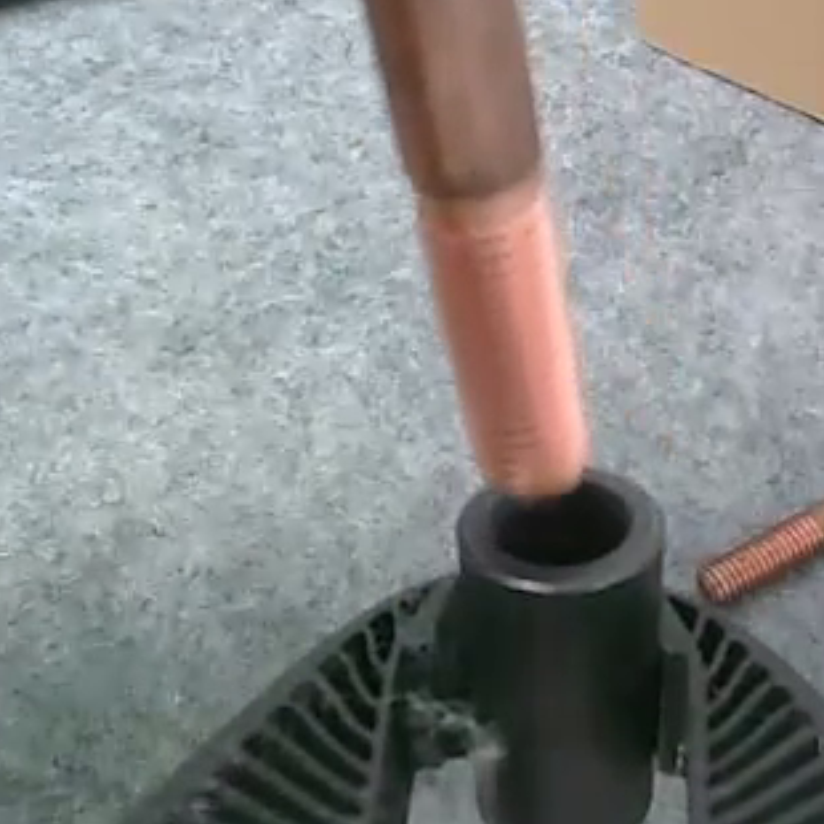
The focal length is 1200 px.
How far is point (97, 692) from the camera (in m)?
0.234
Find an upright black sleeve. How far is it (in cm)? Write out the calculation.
Position in the image: (556, 742)
Opposite edges: (431, 656), (662, 671)
Apparent size = sqrt((662 - 431)^2 + (671 - 656)^2) = 231 px
Physical size ≈ 2.2 cm
Depth = focal length * physical size / apparent size = 1200 * 2.2 / 231 = 11.4 cm
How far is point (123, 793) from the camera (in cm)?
22.5
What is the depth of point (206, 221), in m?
0.293
